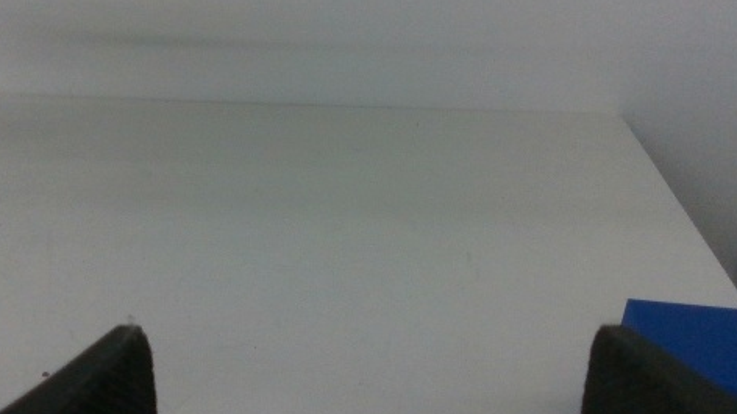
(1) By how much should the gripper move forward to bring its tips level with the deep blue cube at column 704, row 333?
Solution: The deep blue cube at column 704, row 333 lies ahead of the gripper tips, along the gripper axis, by 0.153 metres.
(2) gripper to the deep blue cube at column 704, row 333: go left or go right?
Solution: Relative to the end effector, the deep blue cube at column 704, row 333 falls on the right.
